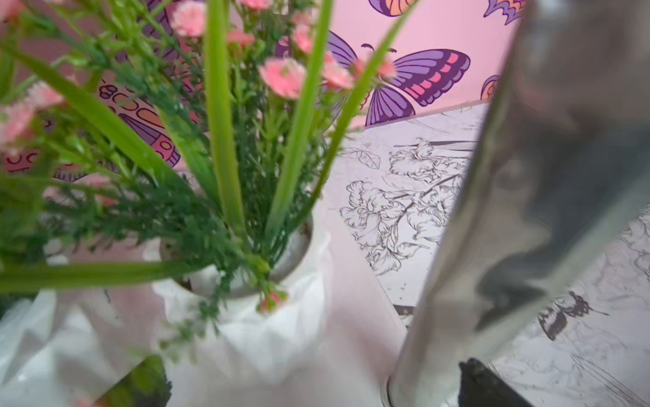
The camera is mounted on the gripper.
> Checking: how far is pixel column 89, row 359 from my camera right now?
12.5 cm
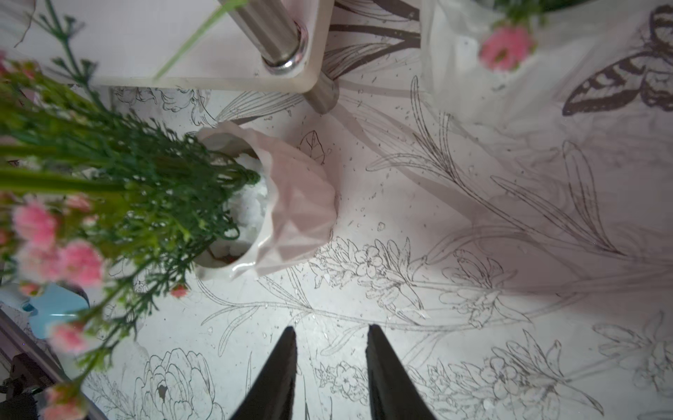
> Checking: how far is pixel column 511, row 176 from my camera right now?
14.9 cm
